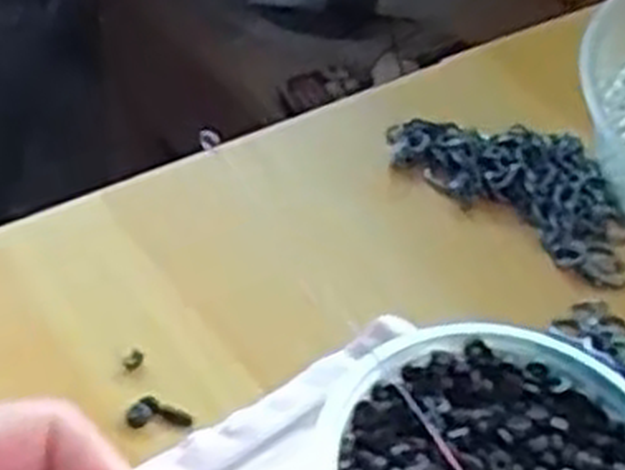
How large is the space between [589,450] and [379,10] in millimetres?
503

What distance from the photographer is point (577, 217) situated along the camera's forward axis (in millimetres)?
473

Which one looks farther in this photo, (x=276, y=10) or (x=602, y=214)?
(x=276, y=10)

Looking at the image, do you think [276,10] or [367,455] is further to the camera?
[276,10]

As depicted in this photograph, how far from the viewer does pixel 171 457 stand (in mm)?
379

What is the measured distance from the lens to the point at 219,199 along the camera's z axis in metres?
0.485

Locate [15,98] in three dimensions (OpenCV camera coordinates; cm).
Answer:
(-32.4, -14.9, 123.1)

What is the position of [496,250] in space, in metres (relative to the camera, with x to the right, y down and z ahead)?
(0.076, 0.006, 0.466)

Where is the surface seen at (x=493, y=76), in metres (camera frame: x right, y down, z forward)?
(0.089, -0.077, 0.557)

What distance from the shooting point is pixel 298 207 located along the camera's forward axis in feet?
1.601

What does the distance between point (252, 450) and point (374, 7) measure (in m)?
0.484

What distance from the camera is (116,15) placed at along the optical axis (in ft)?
3.303

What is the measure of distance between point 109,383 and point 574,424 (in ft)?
0.531

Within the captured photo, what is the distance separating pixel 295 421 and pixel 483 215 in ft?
0.452

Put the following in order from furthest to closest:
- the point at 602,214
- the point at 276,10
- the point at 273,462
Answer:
the point at 276,10
the point at 602,214
the point at 273,462

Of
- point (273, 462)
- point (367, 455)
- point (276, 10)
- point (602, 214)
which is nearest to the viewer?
point (367, 455)

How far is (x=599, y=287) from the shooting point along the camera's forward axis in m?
0.455

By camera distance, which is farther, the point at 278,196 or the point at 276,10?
the point at 276,10

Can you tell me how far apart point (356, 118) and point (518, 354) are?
0.175 metres

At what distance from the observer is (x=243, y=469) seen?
1.245ft

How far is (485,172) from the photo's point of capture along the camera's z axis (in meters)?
0.483

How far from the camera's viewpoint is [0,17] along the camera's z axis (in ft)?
4.157

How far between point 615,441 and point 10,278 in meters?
0.241
